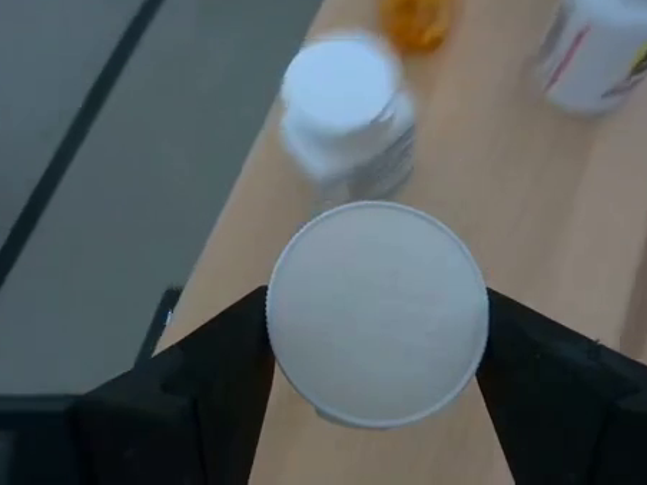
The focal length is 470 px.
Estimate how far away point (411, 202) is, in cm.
22.3
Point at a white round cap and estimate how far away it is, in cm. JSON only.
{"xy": [380, 304], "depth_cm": 9.1}
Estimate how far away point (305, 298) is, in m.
0.091
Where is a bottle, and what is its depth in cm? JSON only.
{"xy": [627, 12], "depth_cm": 17.3}
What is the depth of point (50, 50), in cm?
125.4
